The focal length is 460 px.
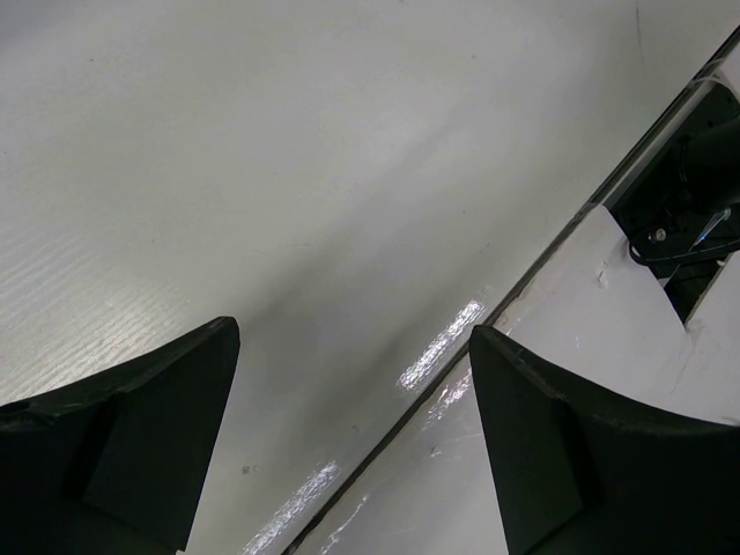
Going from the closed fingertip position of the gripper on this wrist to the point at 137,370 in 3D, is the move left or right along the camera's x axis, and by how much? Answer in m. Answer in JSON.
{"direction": "left", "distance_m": 0.044}

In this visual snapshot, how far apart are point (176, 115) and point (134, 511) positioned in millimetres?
216

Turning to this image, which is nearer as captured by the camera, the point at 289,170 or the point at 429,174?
the point at 289,170

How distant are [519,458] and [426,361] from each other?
17.6cm

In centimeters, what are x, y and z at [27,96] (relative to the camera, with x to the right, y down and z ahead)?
(-16.9, -9.1, 22.1)

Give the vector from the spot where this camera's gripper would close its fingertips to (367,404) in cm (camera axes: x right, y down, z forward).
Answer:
(0.4, 5.3, 11.0)

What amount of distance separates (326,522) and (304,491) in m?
0.020

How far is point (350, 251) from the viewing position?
0.269 meters

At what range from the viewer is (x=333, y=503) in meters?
0.246

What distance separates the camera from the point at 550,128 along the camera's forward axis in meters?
0.337

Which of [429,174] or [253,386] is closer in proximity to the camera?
[253,386]

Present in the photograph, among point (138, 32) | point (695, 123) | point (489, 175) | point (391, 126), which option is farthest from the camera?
point (695, 123)

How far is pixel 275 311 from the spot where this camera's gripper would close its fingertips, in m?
0.110

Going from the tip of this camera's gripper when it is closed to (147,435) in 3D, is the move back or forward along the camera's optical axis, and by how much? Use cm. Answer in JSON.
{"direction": "back", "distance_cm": 5.8}

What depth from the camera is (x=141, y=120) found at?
238mm

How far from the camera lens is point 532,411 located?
0.093 metres

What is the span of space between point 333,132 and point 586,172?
7.86 inches

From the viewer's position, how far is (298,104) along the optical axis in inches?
10.63

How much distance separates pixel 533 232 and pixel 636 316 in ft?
0.348

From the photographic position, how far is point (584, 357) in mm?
316

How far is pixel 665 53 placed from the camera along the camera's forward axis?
15.60 inches

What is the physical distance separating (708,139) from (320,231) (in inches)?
12.35

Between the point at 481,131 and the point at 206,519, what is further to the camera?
the point at 481,131

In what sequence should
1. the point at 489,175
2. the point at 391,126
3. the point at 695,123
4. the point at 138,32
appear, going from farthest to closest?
1. the point at 695,123
2. the point at 489,175
3. the point at 391,126
4. the point at 138,32

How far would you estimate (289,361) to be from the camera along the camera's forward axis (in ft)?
0.814

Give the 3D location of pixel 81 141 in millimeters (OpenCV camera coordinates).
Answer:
(-146, -71, 227)

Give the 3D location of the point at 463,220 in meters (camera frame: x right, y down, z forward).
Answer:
(0.061, -0.040, 0.299)
